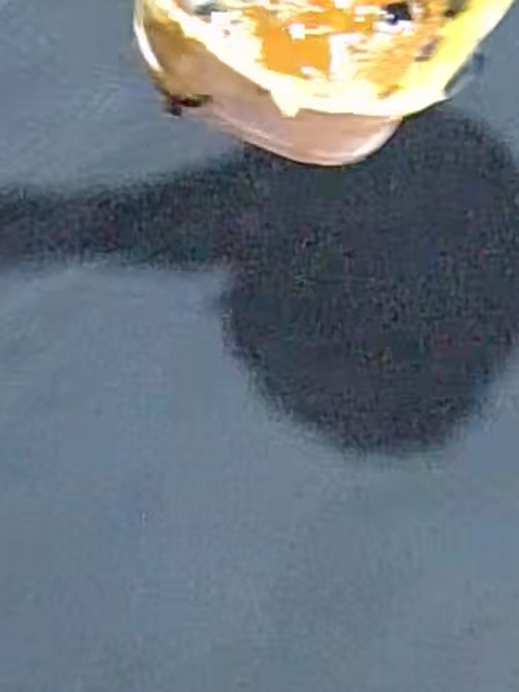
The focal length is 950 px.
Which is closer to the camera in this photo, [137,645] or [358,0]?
[358,0]

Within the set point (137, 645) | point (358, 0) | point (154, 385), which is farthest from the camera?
point (154, 385)

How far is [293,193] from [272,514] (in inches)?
7.77

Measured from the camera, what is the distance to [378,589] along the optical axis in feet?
1.709

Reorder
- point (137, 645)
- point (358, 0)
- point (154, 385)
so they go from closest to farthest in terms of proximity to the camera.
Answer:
point (358, 0) < point (137, 645) < point (154, 385)

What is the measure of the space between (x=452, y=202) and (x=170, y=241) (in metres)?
0.179

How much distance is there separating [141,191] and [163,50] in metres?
0.255

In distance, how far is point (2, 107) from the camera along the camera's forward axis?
0.629 metres

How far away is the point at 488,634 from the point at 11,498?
10.67 inches

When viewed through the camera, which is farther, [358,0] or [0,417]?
[0,417]

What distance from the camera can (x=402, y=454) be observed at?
550 mm

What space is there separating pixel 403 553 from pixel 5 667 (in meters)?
0.217

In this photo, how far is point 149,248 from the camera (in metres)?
0.596

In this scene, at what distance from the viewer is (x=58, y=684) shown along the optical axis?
508mm

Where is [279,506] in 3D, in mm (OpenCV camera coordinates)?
(12, 90, 547)

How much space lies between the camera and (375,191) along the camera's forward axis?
588 mm

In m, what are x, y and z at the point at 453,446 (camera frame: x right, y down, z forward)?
(0.112, 0.057, 0.546)

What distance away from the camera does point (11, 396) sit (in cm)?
56.9

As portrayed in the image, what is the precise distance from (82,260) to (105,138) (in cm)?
8.4

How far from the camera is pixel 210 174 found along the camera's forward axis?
59.9 cm

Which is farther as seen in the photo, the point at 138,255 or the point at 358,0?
the point at 138,255

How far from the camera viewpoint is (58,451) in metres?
0.562

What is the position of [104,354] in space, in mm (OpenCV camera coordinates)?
(-93, 4, 579)
